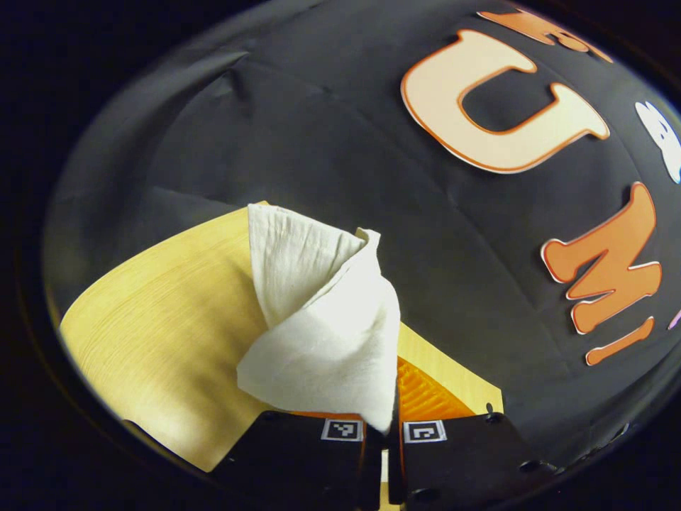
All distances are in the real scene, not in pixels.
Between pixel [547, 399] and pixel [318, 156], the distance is 108.2 cm.
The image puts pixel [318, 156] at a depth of 47.3 cm.
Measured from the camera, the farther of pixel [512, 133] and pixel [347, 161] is pixel [347, 161].
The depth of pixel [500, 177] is 27.7 cm.
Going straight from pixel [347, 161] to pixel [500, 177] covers 30.5 cm.
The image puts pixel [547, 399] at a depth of 35.4 cm.
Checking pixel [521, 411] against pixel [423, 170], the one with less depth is pixel [423, 170].
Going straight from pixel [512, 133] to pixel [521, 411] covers 100.3 cm.
